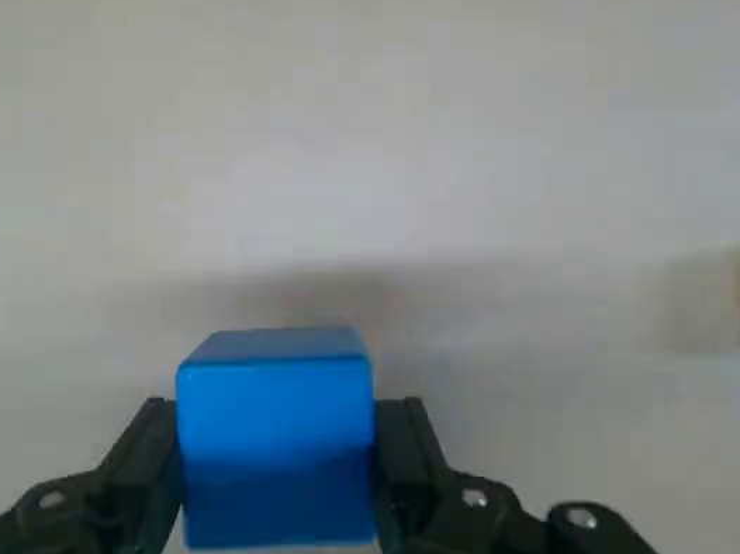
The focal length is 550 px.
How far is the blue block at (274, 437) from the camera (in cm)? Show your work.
True span ≈ 4.3 cm
Edges: (179, 441), (373, 433)
Span in pixels = sqrt((373 - 179)^2 + (441 - 433)^2) = 194 px
Distance = focal length * true span / span in pixels = 550 * 4.3 / 194 = 12.2 cm
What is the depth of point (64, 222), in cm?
29.2
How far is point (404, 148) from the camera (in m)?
0.29
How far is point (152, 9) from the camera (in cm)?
29.1
